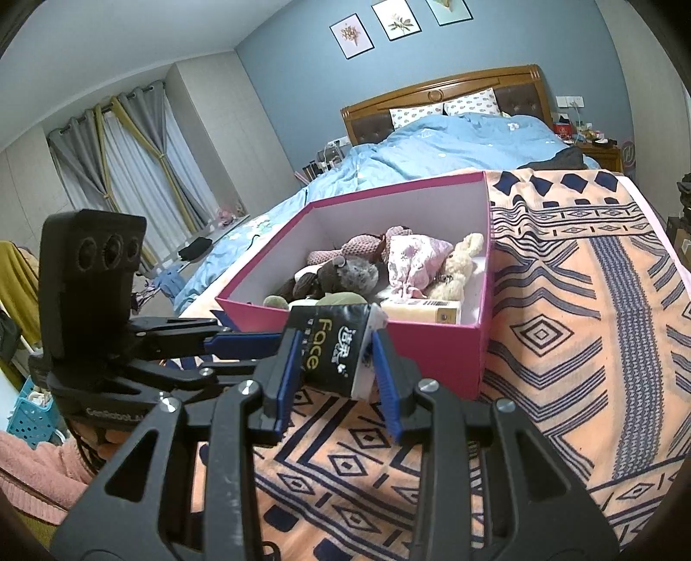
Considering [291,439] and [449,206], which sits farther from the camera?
[449,206]

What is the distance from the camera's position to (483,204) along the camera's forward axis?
0.974 ft

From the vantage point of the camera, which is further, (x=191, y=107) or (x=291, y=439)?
(x=191, y=107)

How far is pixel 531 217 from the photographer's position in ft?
1.03

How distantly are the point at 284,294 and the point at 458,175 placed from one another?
11.23 inches

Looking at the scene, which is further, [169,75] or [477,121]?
[169,75]

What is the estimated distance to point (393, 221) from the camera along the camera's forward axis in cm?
39.2

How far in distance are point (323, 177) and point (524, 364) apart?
1.48 m

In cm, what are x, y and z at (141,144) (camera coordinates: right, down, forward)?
(-191.6, -124.8, 189.1)

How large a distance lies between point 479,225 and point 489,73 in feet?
6.40

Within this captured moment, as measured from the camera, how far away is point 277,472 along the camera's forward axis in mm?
197

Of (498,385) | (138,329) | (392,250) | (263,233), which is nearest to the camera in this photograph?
(138,329)

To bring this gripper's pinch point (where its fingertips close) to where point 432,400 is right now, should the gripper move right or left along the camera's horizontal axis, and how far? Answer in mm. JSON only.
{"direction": "right", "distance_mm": 29}

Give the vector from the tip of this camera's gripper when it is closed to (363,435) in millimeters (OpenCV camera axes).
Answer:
(25, 113, 77)

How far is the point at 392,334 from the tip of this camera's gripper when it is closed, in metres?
0.06

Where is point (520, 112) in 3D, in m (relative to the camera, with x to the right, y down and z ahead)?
(1.341, -1.138, 1.304)

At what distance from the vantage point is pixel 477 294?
273mm

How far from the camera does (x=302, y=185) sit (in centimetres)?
305.9

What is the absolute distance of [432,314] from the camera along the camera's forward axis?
0.22m

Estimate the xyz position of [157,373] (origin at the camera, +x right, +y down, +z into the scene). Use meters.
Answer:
(-0.084, 0.049, 0.098)

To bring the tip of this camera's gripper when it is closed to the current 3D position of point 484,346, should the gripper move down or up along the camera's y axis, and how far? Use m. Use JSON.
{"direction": "down", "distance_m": 0.022}

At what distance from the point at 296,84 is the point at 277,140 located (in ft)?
2.45

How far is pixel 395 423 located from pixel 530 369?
7.66 inches

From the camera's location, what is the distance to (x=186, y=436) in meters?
0.06

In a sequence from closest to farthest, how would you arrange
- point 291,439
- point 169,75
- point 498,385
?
1. point 498,385
2. point 291,439
3. point 169,75

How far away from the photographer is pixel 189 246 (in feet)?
7.35

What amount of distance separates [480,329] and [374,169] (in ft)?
4.17
